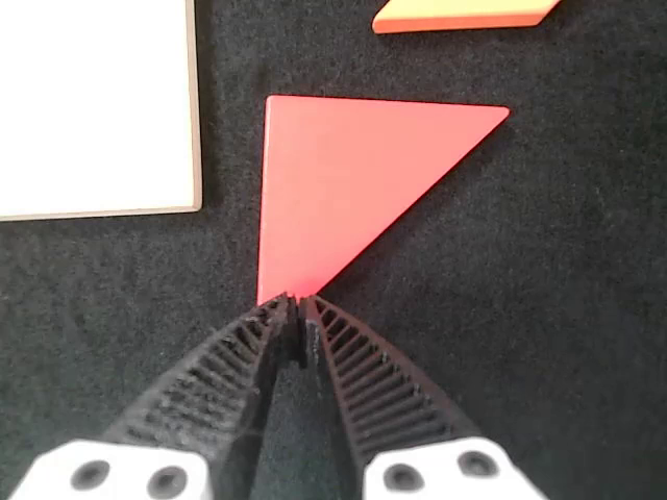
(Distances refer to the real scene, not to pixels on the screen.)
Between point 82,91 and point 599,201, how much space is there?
16.2 centimetres

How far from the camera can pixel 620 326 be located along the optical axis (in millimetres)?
146

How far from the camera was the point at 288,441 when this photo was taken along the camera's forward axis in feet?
0.467

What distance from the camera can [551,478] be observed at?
0.144 m

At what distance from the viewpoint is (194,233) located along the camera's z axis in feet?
0.462

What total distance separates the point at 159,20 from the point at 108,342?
0.099 meters

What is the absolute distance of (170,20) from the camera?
0.147m

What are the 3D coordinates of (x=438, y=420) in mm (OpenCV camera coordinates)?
(19, 31, 83)

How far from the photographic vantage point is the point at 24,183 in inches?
5.71

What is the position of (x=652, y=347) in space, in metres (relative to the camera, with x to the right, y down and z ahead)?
(0.101, 0.032, 0.147)

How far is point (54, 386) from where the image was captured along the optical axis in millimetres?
138

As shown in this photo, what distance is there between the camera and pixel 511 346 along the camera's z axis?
0.476ft

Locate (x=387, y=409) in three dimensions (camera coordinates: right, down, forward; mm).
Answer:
(11, 31, 87)

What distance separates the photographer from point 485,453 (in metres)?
0.075

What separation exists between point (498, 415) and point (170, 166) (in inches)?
4.91

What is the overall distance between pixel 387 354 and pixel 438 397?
0.016m

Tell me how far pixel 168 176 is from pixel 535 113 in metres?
0.113
